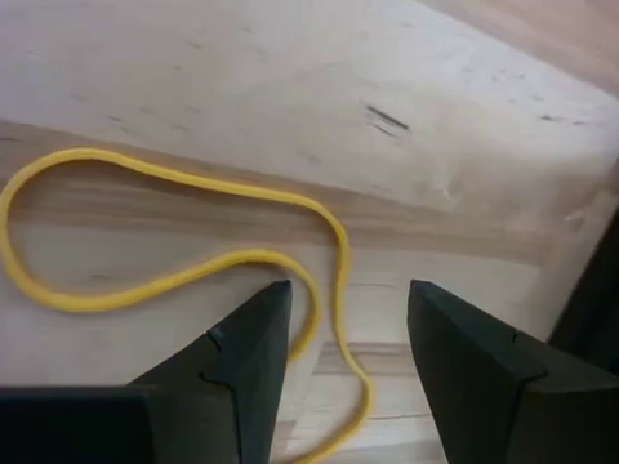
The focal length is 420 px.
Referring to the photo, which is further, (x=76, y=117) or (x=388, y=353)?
(x=388, y=353)

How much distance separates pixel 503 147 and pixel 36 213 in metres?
0.107

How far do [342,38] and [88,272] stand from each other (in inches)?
2.77

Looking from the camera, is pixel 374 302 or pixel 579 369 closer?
pixel 579 369

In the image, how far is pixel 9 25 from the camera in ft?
0.219

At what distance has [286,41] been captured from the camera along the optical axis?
0.081 m

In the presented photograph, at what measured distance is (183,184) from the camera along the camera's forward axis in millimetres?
86

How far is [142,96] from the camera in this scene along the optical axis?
7.7cm

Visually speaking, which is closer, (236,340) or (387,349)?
(236,340)

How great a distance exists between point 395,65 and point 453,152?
27 millimetres

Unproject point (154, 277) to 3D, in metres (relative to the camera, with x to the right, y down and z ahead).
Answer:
(-0.034, 0.010, 0.091)

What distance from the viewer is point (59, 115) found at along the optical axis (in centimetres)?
7.4

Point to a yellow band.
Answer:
(167, 282)

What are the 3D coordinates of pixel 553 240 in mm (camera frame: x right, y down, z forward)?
(74, 3, 126)

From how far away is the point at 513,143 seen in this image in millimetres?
109

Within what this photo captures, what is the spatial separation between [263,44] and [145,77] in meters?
0.023

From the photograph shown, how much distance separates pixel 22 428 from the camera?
0.036m

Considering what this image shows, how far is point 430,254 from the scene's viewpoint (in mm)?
113
